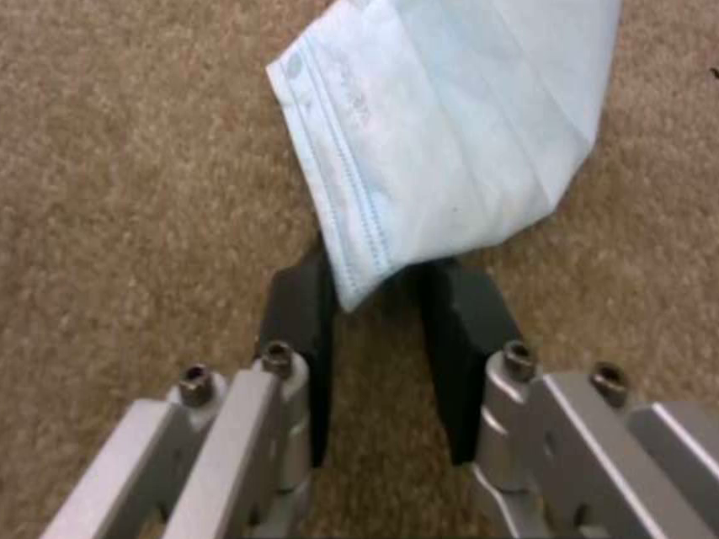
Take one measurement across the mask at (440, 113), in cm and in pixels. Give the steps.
True span ≈ 9.8 cm
Edges: (298, 159), (611, 59)
Span in the image = √((611 − 298)² + (159 − 59)²) = 329 px
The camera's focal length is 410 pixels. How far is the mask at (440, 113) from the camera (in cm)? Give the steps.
Distance = focal length × true span ÷ span in the image = 410 × 9.8 ÷ 329 = 12.2 cm
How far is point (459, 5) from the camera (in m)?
0.126
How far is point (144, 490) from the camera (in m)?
0.062
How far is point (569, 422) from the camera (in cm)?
6.3
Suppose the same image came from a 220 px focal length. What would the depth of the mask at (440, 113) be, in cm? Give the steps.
Distance = focal length × true span ÷ span in the image = 220 × 9.8 ÷ 329 = 6.6 cm
